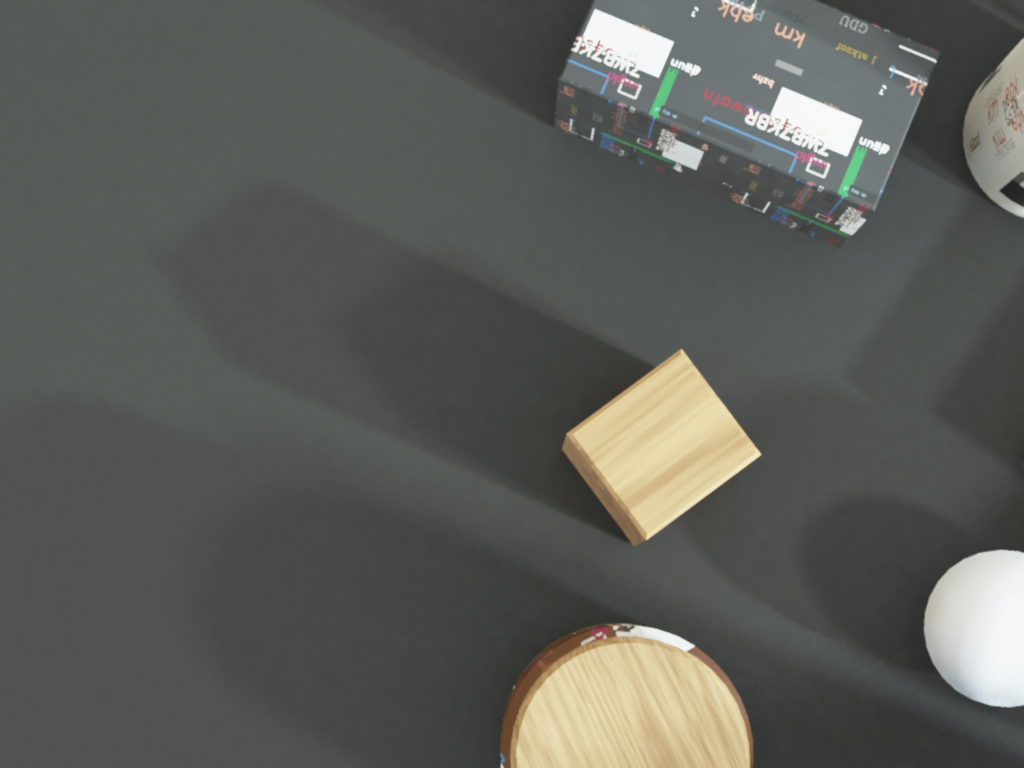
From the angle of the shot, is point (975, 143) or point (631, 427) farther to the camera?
point (975, 143)

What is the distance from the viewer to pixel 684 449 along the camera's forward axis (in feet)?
2.238

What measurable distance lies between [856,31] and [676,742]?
25.7 centimetres

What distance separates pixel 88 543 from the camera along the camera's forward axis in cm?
75.2

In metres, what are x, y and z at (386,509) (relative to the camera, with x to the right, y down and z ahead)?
(-0.048, 0.048, 0.753)

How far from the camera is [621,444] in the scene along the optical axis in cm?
68.2

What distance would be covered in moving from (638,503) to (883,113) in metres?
0.163

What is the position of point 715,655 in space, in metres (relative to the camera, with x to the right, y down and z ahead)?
(0.077, 0.103, 0.747)

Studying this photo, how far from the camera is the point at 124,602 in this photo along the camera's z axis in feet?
2.460

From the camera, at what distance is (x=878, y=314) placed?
0.761 metres

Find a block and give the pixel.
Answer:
[658,448]

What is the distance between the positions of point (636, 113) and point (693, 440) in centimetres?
11.8

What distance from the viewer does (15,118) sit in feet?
2.527

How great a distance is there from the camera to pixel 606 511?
753mm

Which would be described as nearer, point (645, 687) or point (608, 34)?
point (645, 687)

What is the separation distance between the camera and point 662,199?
30.17 inches

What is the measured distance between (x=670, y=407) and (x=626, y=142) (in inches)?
4.57

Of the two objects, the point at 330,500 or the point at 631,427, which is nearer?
the point at 631,427
